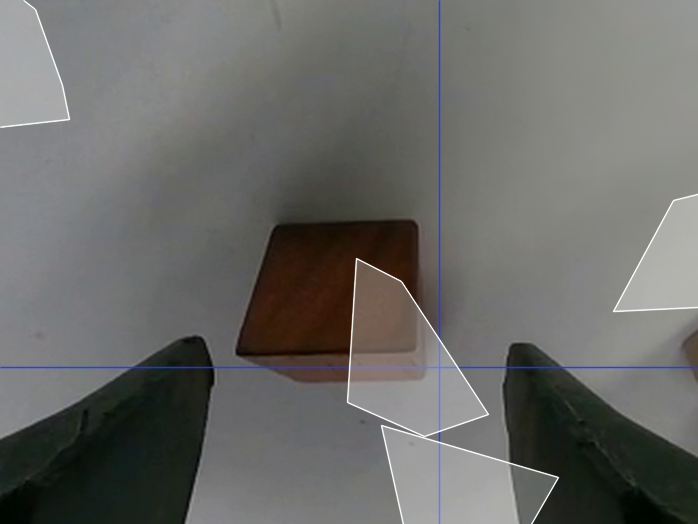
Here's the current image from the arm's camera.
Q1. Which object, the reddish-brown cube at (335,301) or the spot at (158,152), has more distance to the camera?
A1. the spot at (158,152)

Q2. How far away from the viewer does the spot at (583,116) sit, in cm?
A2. approximately 15.2 centimeters

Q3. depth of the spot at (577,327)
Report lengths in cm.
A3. approximately 17.8 centimeters

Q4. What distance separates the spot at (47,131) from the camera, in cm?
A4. approximately 16.3 centimeters

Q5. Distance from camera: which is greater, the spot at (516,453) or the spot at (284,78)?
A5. the spot at (284,78)

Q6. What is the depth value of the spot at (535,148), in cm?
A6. approximately 15.6 centimeters

